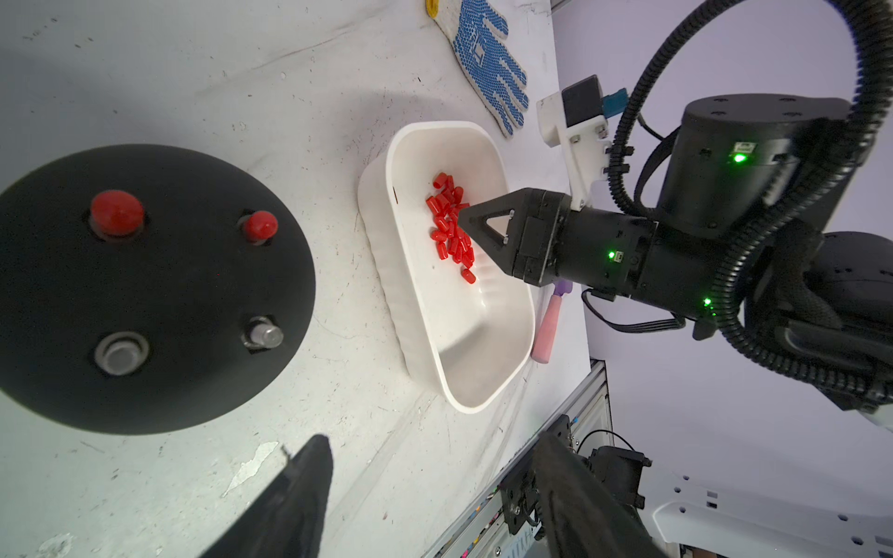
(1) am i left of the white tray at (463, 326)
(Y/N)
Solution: Y
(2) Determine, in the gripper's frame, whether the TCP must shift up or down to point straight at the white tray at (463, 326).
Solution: down
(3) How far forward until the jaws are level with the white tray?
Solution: 0.248 m
